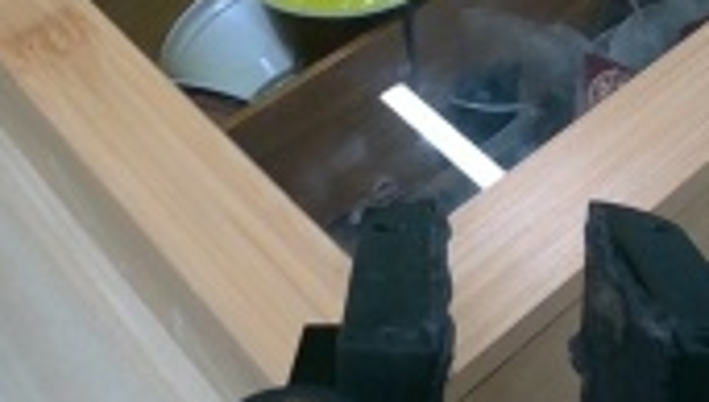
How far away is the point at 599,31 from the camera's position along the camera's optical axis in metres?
0.255

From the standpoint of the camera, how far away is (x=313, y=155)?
216 mm

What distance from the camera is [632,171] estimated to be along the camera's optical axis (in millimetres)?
163

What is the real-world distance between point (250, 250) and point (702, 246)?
0.345 feet

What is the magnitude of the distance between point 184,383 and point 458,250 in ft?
0.379

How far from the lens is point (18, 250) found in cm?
27.6

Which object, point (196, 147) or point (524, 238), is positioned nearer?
point (524, 238)

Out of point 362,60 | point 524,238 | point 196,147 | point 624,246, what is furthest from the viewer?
point 362,60

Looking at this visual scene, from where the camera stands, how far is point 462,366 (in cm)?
14.3

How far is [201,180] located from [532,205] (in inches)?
2.43

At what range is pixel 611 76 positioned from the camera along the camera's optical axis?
195 millimetres

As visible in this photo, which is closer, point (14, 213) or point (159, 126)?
point (159, 126)

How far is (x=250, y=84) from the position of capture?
23.8 centimetres

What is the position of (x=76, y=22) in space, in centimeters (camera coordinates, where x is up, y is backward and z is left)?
(3.9, -20.2, 6.0)

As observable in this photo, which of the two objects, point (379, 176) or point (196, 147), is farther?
point (379, 176)

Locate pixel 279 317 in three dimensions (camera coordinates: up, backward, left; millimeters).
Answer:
(-19, -152, 12)

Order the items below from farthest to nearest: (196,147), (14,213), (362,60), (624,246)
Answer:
(14,213)
(362,60)
(196,147)
(624,246)

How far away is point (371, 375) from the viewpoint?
0.077 m

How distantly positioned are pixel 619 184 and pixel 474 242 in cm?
3.0

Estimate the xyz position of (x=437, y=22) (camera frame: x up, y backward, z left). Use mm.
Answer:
(43, -218, -21)

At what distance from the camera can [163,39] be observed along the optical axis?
0.850ft

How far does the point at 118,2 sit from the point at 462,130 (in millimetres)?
97
